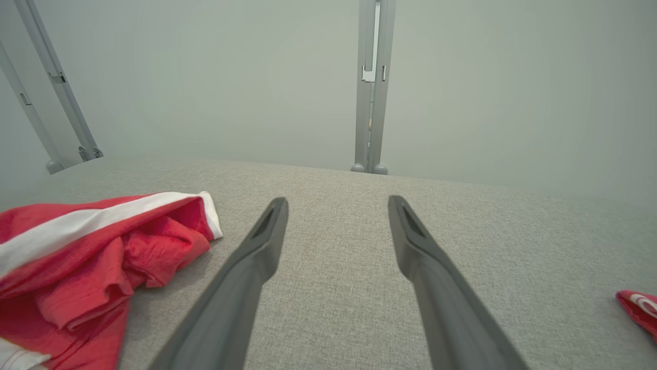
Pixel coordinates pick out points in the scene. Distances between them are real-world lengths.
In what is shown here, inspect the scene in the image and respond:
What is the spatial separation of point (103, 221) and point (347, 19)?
1.951 ft

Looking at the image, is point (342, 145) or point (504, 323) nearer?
point (504, 323)

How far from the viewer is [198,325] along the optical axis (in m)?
0.057

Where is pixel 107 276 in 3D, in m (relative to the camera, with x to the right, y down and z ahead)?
(-0.156, 0.065, 0.173)

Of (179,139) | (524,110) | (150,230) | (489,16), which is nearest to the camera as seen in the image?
(150,230)

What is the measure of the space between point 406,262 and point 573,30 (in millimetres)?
709

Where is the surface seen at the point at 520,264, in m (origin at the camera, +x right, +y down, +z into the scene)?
(0.187, 0.079, 0.241)

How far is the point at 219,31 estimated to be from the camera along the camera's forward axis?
63.9 cm

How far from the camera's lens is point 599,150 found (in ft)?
1.916

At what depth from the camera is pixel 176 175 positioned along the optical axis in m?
0.420

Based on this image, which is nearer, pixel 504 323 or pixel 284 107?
pixel 504 323

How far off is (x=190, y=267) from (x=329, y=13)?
589 mm

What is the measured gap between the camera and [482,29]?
524 millimetres

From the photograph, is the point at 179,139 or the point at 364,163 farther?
the point at 179,139

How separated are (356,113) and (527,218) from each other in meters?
0.464

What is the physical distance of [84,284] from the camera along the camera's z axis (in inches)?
6.65

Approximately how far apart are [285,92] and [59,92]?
0.824 meters

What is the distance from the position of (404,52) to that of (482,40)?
16.4cm

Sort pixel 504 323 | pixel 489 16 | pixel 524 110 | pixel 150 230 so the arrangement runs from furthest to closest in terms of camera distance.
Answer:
pixel 524 110, pixel 489 16, pixel 150 230, pixel 504 323

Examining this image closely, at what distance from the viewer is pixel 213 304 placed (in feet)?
0.206

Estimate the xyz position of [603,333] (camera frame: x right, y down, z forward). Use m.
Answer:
(0.213, 0.115, 0.181)

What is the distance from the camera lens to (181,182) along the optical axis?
15.49 inches

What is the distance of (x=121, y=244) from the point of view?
0.625 ft
